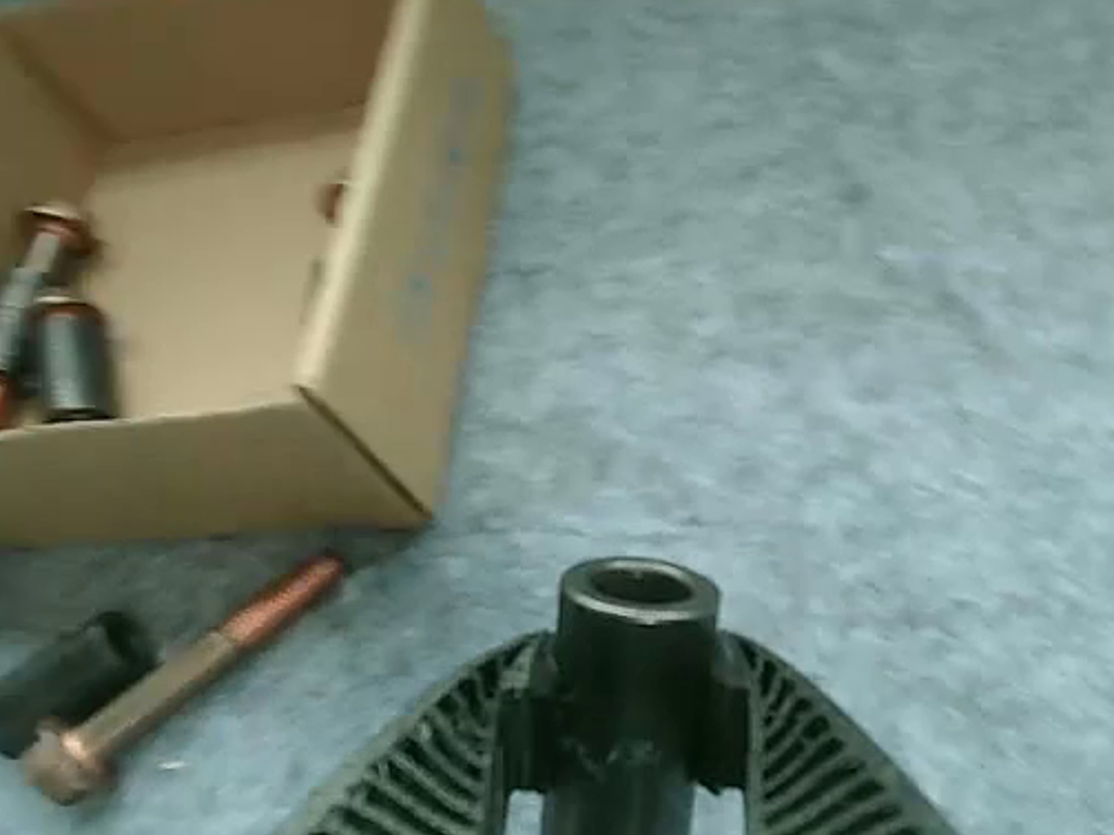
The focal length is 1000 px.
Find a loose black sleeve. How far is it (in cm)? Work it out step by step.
Pixel: (52, 685)
Edge pixels: (39, 649), (88, 718)
Apparent span = √((88 - 39)² + (718 - 649)²) = 85 px
Real span ≈ 1.9 cm
Distance from the camera = focal length · real span / apparent span = 1000 · 1.9 / 85 = 22.4 cm
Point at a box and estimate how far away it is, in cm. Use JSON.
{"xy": [430, 200], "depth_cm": 23.8}
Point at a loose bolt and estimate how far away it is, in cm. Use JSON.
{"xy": [173, 678], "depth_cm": 21.6}
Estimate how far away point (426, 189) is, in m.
0.235
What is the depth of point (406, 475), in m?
0.218
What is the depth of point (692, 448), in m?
0.225
